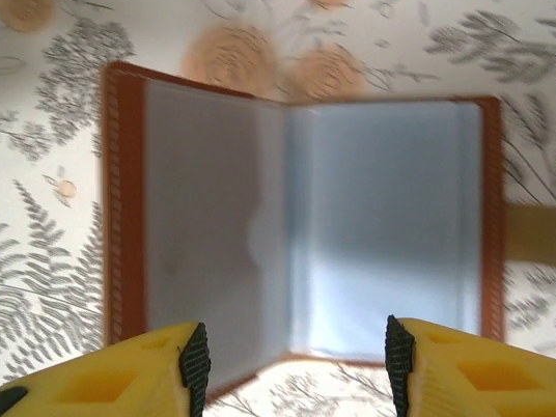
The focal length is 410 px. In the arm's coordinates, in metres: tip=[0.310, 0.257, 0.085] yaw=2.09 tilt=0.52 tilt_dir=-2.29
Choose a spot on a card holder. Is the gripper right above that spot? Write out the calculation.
Card holder: pixel (300, 238)
Going straight down, the gripper lands at: (328, 280)
Offset right in the image ≈ -0.011 m
Offset up in the image ≈ 0.018 m
Image right, in the arm's axes = (cos(yaw), sin(yaw)) = (cos(2.09), sin(2.09)) = (-0.496, 0.868)
Image up, in the arm's axes = (-sin(yaw), cos(yaw)) = (-0.868, -0.496)
Move = offset right × image right + offset up × image up = -0.011 × (-0.496, 0.868) + 0.018 × (-0.868, -0.496) = (-0.010, -0.018) m
Goal = tip + move = (0.310, 0.257) + (-0.010, -0.018) = (0.300, 0.239) m
Distance to move = √((-0.010)² + (-0.018)²) = 0.021 m
Lined up (within 0.02 m)? 0.021 ≥ 0.02, so no
